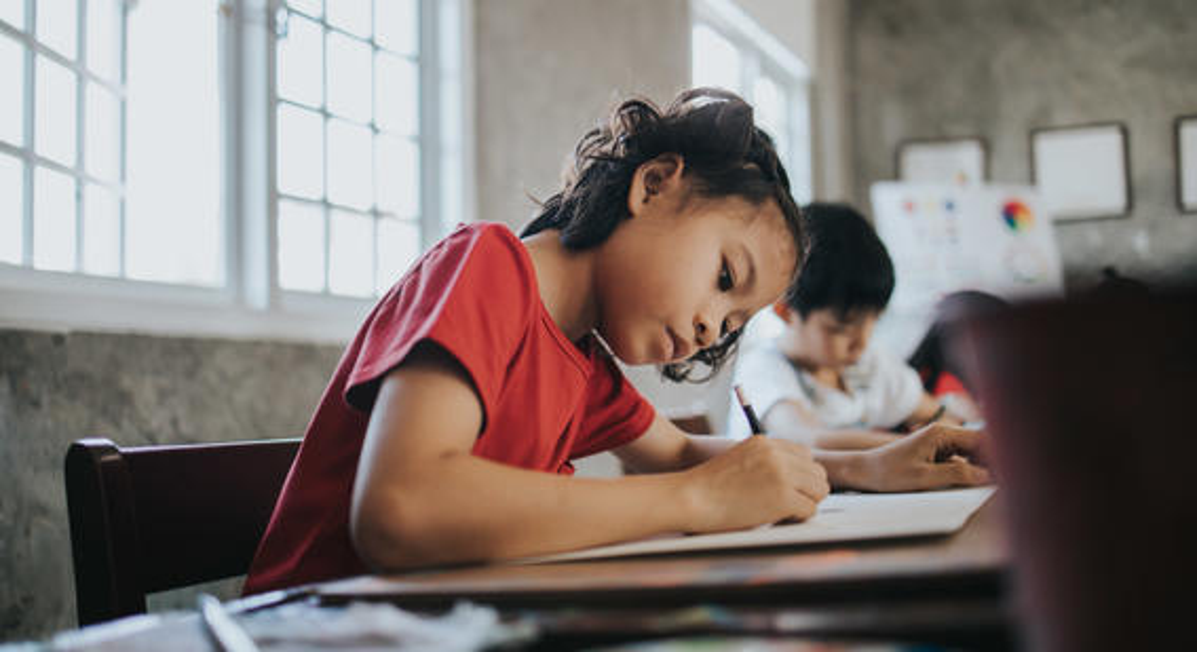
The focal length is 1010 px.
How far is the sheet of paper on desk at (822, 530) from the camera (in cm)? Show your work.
Endpoints: (528, 560), (955, 532)
Real span ≈ 27.9 cm
Span in the image = √((955 - 528)² + (560 - 532)²) = 428 px
Distance = focal length · real span / span in the image = 1010 · 27.9 / 428 = 65.8 cm
